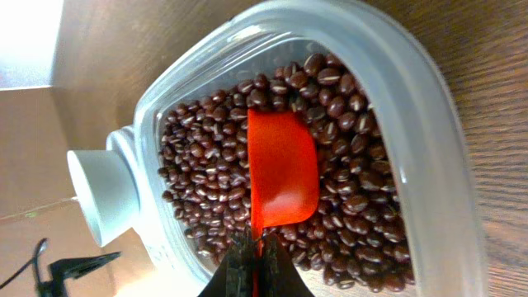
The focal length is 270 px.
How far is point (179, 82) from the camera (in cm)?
11.8
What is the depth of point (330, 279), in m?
0.112
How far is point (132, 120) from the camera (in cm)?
39.1
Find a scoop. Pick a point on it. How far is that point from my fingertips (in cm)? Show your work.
Where the fingertips would meet: pixel (261, 246), depth ~ 9.5 cm
Scoop: pixel (281, 147), depth ~ 10.3 cm
Ahead = object depth - fingertip depth = 10.3 - 9.5 = 0.8 cm
Right of the fingertips ~ 0.8 cm
Down from the fingertips ~ -3.5 cm
Distance = sqrt(ahead**2 + right**2 + down**2) = sqrt(0.8**2 + 0.8**2 + (-3.5)**2) = 3.7 cm
